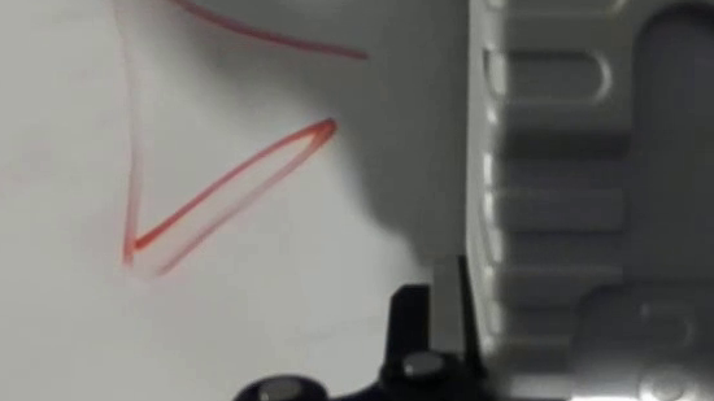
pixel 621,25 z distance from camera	0.12m
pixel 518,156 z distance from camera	0.12m
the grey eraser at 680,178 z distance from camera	0.12m
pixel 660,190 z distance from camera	0.12m
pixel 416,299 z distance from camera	0.15m
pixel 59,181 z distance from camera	0.18m
